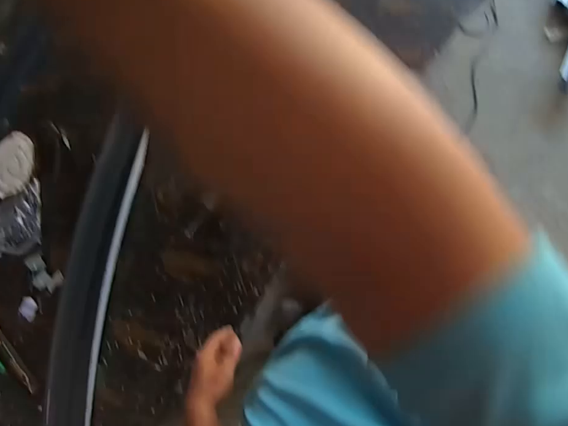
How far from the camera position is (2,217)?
62.3cm

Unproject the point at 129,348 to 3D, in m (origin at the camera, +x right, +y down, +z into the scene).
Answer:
(-0.276, 0.245, 0.605)

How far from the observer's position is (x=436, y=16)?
0.662m

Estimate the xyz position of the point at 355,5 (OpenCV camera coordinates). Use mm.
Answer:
(140, -421, 679)

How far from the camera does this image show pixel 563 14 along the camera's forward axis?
1.370 metres

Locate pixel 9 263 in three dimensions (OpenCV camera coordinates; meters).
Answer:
(-0.558, 0.122, 0.617)

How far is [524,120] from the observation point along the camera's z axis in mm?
1364

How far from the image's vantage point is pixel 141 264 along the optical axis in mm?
621

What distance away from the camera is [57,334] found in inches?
22.22

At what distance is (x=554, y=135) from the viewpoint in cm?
133.4

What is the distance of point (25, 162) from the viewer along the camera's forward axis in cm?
65.4

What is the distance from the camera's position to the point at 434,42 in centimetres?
65.9
